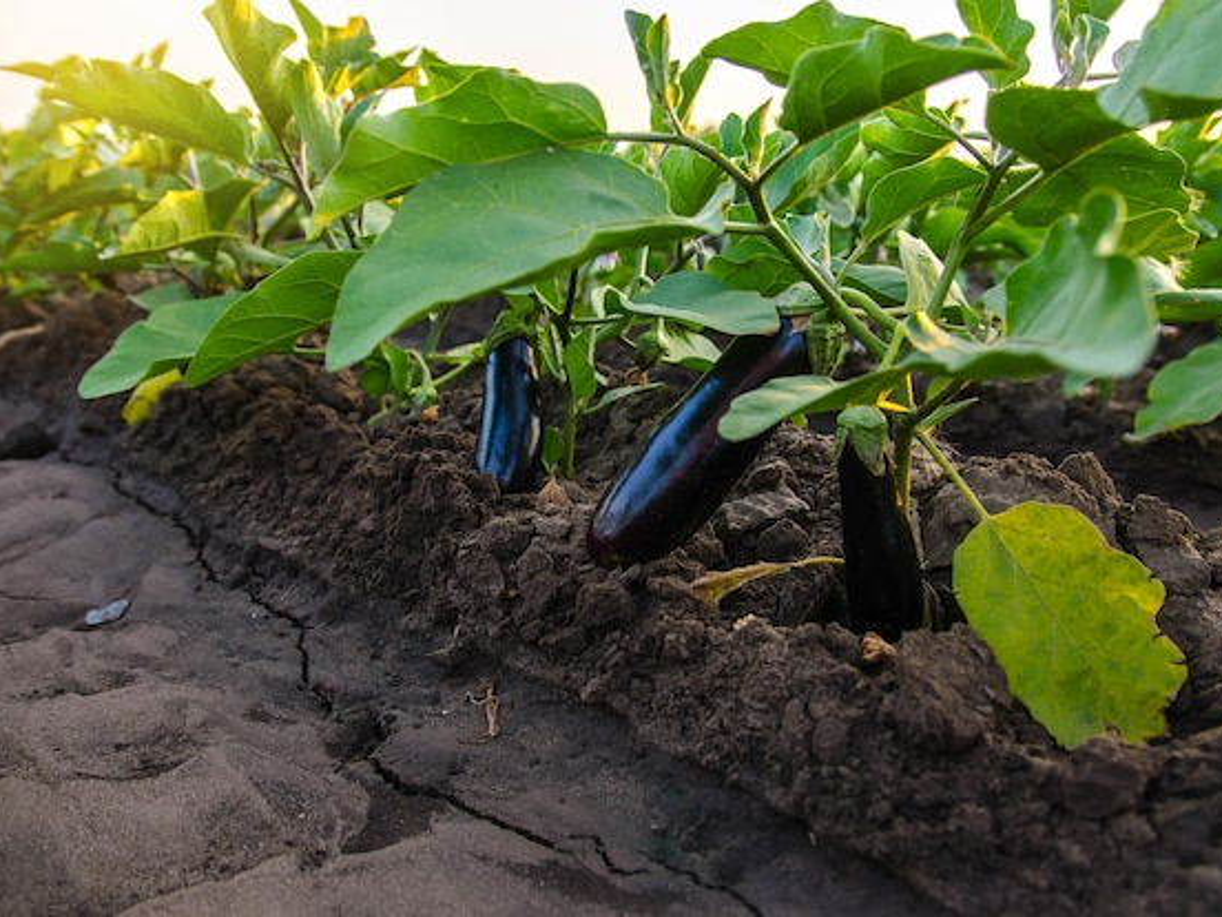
> What's the biggest dimension of the green leaf at <501, 235>? A rough figure will do. Tell me briefly.
Maybe 0.19m.
> the eggplant at <691, 455> or the green leaf at <501, 235> nearer to camera
Tell me briefly.
The green leaf.
> How wide do my fingers need to spread to hold the plant stem at <773, 233>? A rough figure will do. Tell me briefly.
Something like 0.01m.
